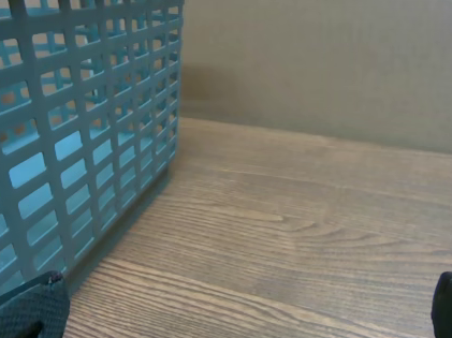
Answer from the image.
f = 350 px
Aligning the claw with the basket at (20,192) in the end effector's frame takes 13.5 cm to the left and 3.3 cm down.
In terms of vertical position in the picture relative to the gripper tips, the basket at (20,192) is further up.
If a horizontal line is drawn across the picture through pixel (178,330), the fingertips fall above it.
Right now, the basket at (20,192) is 17.7 cm from the gripper tips.
